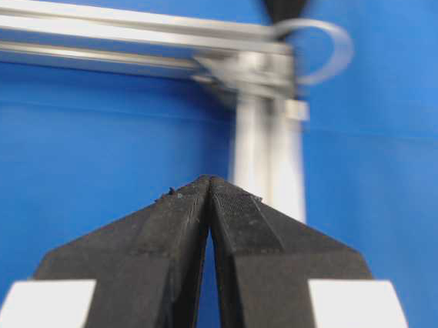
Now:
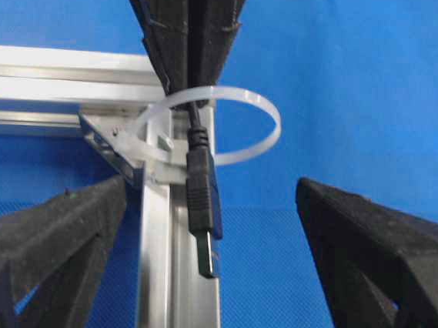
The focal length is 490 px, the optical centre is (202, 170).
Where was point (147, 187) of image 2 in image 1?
[243, 99]
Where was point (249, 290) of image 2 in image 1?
[311, 180]
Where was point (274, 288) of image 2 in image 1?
[329, 180]
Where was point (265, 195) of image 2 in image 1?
[320, 124]
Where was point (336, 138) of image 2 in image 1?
[372, 92]
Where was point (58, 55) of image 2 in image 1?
[176, 19]
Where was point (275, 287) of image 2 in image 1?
[330, 180]
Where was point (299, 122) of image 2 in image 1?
[344, 81]
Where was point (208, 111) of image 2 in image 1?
[282, 58]
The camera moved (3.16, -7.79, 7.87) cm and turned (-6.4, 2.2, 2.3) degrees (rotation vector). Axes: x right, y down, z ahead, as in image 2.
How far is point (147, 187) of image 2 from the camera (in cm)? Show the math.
In image 1: (243, 99)
Lens distortion: small
With the camera's turn undone = (243, 99) rotated by (6.4, -2.2, -2.3) degrees = (221, 41)
Shift in y = 41 - 187 = -146 px
Pixels from centre = 41 - 170 = -129 px
Depth = (focal length * move down - pixels from centre * move ahead) / shift = (490 * (-7.79) - (-129) * 7.87) / (-146) = (-3817.1 - (-1015.23)) / (-146) = -2801.87 / (-146) = 19.2 cm
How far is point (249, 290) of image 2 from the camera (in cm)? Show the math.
In image 1: (311, 180)
Lens distortion: small
With the camera's turn undone = (311, 180) rotated by (6.4, -2.2, -2.3) degrees = (291, 121)
Shift in y = 121 - 290 = -169 px
Pixels from centre = 121 - 170 = -49 px
Depth = (focal length * move down - pixels from centre * move ahead) / shift = (490 * (-7.79) - (-49) * 7.87) / (-169) = (-3817.1 - (-385.63)) / (-169) = -3431.47 / (-169) = 20.3 cm
